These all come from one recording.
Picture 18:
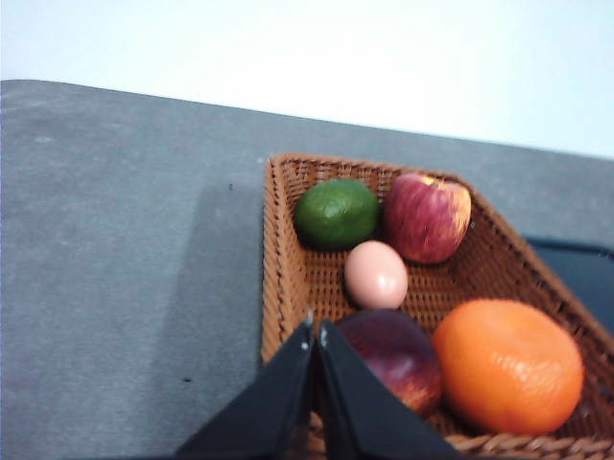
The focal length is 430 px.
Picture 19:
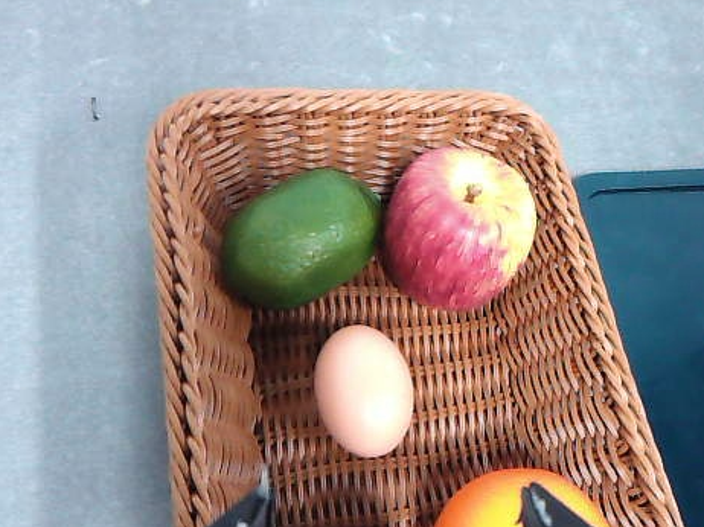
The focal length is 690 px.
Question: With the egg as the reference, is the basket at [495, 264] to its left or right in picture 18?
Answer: Right.

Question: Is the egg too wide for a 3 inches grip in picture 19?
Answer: Nope.

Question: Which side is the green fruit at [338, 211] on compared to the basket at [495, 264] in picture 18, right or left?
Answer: Left.

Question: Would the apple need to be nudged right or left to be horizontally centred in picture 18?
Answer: Left.

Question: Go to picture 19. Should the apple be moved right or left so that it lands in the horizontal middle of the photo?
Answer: Left.

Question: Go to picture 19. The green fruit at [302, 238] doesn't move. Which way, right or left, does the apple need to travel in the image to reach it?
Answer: Left.

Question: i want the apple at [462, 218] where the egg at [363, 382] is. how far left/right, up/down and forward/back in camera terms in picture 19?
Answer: Left by 1.7 inches, down by 2.8 inches, back by 0.2 inches.

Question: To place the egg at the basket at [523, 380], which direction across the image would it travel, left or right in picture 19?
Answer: Right.

